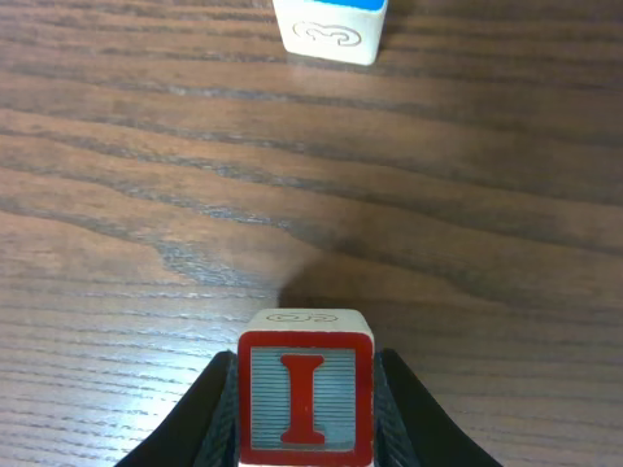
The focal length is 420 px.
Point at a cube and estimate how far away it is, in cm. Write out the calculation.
Pixel: (305, 348)
Edges: (239, 387), (371, 387)
Size in pixels = 371 − 239 = 132 px
Actual size ≈ 2.5 cm
Distance = focal length × actual size / size in pixels = 420 × 2.5 / 132 = 8.0 cm
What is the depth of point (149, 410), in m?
0.134
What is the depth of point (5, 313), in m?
0.141
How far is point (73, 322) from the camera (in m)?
0.139
